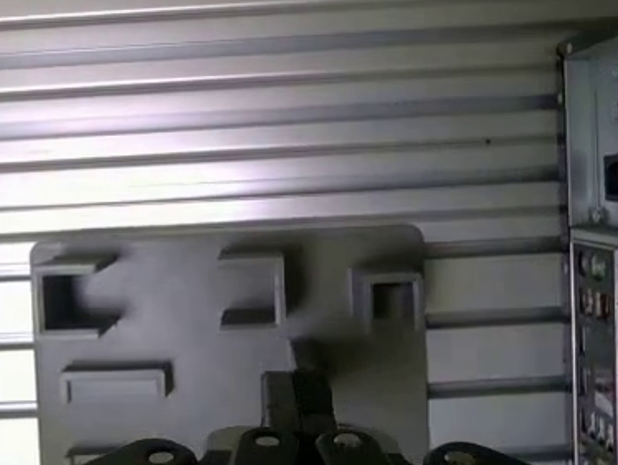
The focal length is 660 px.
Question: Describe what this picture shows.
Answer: A grey plate with raised bracket-shaped holders lies on a ribbed silvery surface, with a dark gripper at the bottom and part of a box with ports on the right.

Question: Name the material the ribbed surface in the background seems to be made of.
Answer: Metal, probably aluminium

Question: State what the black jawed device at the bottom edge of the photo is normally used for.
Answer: Gripping and holding objects

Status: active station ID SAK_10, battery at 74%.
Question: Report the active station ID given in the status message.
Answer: SAK_10

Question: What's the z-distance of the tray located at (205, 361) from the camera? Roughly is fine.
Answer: 36 cm.

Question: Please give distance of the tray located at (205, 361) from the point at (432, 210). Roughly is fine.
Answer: 15 cm.

